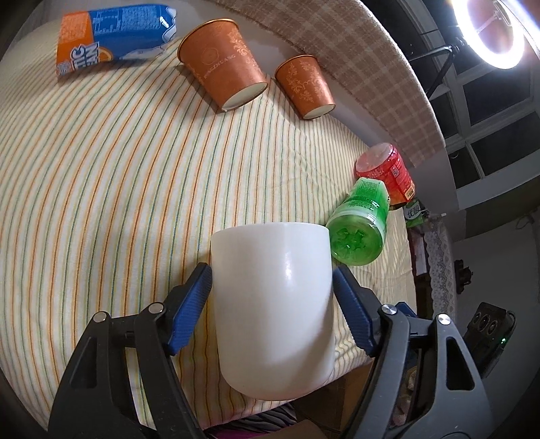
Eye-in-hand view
1. is pixel <279, 45> nearer to camera compared to the plain white cup at <273, 304>
[A] No
[B] Yes
[A] No
2. Which one's nearer, pixel <414, 310> or pixel <134, 364>?
[A] pixel <414, 310>
[B] pixel <134, 364>
[B] pixel <134, 364>
3. camera to pixel <280, 102> distance pls
[A] 26.1 centimetres
[B] 18.1 centimetres
[C] 37.8 centimetres
[A] 26.1 centimetres
